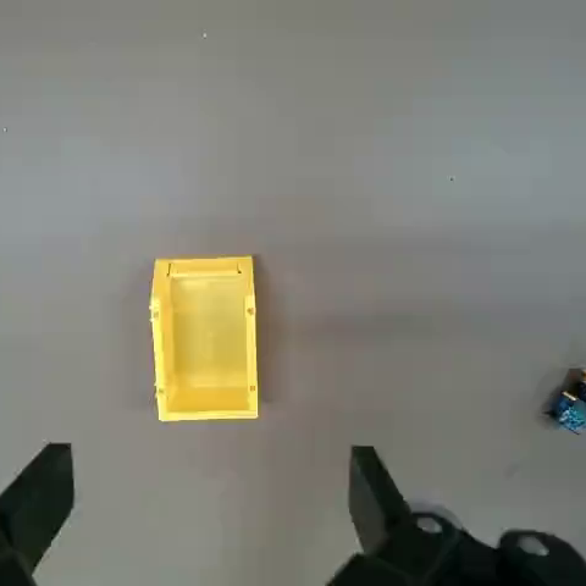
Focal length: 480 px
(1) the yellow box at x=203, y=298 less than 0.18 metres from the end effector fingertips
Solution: no
